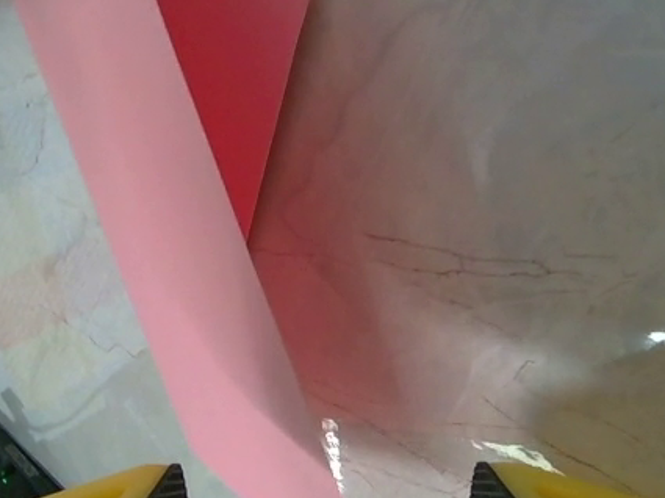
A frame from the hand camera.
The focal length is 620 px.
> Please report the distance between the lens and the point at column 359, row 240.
Somewhere near 10.3 centimeters.
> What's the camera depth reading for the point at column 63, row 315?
Estimated at 23.0 centimeters.
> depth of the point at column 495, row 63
7.5 centimeters from the camera.
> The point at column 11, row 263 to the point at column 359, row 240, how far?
The distance is about 20.3 centimeters.
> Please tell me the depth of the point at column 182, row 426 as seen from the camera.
Approximately 18.7 centimeters.
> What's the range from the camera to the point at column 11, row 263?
Its depth is about 25.2 centimeters.
